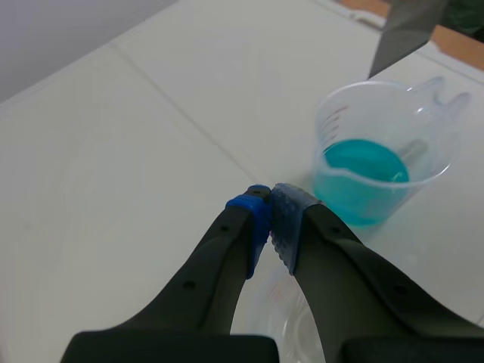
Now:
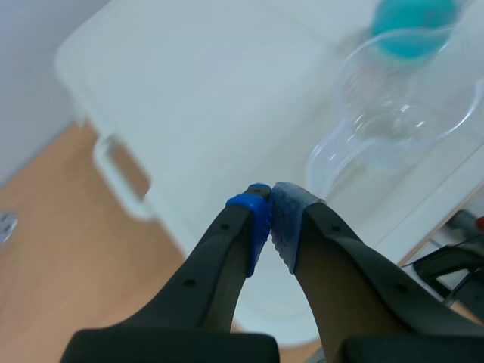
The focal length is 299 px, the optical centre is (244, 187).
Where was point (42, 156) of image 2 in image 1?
out of view
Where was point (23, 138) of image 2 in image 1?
out of view
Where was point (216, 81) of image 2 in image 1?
[143, 206]
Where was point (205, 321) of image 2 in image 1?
on the gripper
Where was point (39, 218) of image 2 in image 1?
out of view
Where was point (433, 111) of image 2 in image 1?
hidden
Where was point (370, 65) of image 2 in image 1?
hidden
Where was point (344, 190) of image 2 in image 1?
out of view
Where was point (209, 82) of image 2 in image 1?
[133, 207]
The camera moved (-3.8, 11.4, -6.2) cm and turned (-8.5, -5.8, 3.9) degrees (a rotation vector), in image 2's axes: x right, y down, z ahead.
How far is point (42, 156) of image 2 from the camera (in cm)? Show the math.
Match in image 1: out of view, so can't triangulate
Depth by eye ≈ 69.6 cm
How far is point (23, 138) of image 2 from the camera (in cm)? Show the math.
Match in image 1: out of view, so can't triangulate
Depth by eye ≈ 66.0 cm
